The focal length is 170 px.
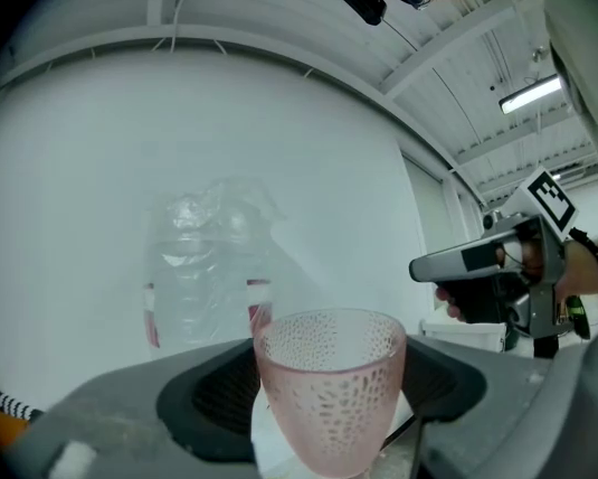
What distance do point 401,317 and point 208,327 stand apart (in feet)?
3.18

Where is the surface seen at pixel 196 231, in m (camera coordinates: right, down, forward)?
(-0.153, -0.014, 0.236)

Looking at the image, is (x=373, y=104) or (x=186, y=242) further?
(x=373, y=104)

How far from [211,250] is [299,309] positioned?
45.5 centimetres

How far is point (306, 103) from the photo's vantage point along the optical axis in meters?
1.03

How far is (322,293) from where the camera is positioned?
2.150 ft

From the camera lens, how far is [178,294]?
205 mm

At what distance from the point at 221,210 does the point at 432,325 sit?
124.9 centimetres

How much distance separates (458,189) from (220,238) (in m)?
4.02

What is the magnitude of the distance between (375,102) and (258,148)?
4.775 ft

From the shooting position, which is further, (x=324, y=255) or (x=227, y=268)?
(x=324, y=255)

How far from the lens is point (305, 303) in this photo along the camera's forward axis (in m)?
0.62

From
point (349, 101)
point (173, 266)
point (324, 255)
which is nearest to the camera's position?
point (173, 266)

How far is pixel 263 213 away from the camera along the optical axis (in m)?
0.67

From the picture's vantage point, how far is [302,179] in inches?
31.31

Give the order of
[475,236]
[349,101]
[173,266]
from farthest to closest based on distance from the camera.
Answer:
[475,236] → [349,101] → [173,266]

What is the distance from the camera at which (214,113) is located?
721mm

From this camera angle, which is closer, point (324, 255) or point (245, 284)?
point (245, 284)

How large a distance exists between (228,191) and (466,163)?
3.58 metres

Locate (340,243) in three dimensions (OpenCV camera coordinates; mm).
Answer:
(192, 18, 767)

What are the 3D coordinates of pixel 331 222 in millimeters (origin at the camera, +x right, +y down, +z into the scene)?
(152, -83, 783)

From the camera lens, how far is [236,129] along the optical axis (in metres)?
0.74

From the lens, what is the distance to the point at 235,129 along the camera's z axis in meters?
0.74
